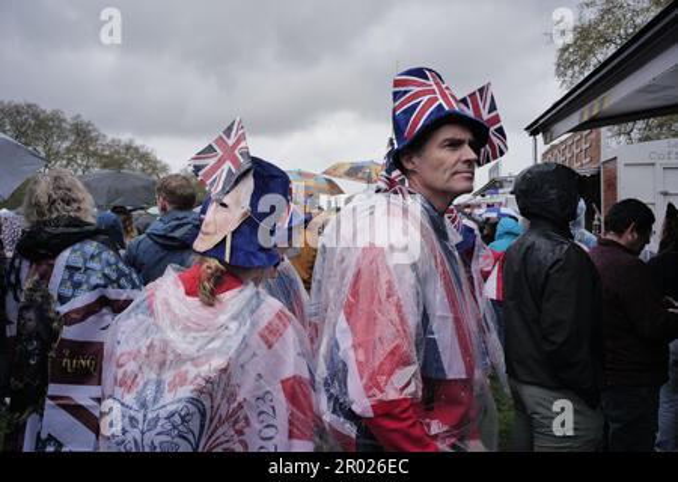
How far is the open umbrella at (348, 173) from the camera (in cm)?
384.6
